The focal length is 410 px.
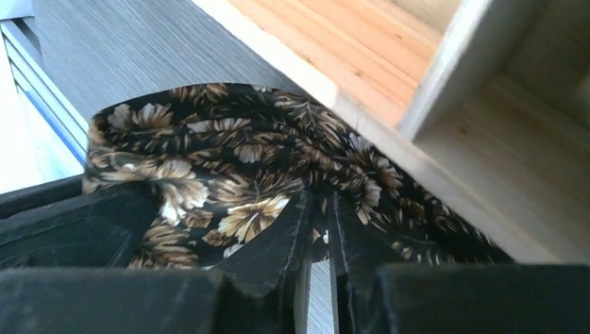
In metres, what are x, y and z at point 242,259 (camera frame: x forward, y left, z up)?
(0.085, 0.011, -0.019)

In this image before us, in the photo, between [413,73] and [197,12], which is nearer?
[413,73]

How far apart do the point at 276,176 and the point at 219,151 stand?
0.020 meters

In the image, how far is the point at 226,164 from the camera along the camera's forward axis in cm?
13.0

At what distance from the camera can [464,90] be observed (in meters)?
0.074

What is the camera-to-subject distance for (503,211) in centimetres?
6.2

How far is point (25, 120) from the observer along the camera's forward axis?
49.6 cm

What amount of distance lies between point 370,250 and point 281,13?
55 mm

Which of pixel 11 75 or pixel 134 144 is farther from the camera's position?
pixel 11 75

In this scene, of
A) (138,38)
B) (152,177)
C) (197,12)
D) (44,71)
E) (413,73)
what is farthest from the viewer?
(44,71)

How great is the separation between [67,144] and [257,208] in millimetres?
349

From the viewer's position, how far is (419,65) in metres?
0.087

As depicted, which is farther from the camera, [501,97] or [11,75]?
[11,75]

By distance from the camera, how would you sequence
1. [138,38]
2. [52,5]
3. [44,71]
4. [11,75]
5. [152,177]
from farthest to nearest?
[11,75]
[44,71]
[52,5]
[138,38]
[152,177]

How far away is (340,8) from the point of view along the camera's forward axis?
0.096 metres

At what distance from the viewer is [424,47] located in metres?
0.094

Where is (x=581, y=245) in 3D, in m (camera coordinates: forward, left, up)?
(0.060, -0.045, -0.012)

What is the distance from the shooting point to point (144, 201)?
0.131 metres

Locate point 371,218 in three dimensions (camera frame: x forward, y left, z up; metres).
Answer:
(0.123, -0.023, -0.016)

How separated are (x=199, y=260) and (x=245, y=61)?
0.268ft

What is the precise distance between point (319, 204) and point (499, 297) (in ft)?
0.338

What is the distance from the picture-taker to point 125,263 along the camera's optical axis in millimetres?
132

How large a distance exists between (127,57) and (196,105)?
5.18 inches
